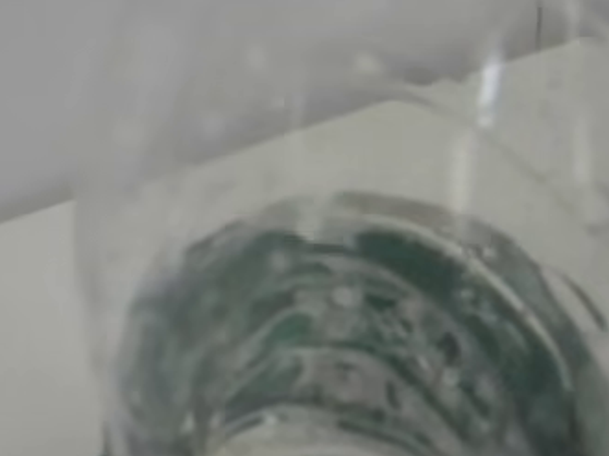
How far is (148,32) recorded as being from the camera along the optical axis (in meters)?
0.36

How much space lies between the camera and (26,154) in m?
0.38

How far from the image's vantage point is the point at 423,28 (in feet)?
1.35

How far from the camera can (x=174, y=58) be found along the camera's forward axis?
36.7 cm

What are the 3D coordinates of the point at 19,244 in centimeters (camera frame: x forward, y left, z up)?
(35.9, 11.1, -0.6)

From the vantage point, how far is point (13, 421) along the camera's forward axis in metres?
0.28

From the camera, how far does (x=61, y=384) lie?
0.29m

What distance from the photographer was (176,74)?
36.5 centimetres

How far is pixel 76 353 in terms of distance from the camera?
0.985 feet

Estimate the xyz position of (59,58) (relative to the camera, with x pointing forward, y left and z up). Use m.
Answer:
(0.366, 0.097, 0.068)

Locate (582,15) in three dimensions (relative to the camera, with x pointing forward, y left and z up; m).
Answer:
(0.450, -0.139, 0.107)

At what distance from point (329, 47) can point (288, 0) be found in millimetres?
26

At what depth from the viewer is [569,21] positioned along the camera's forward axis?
1.459ft

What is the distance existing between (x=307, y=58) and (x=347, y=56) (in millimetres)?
19
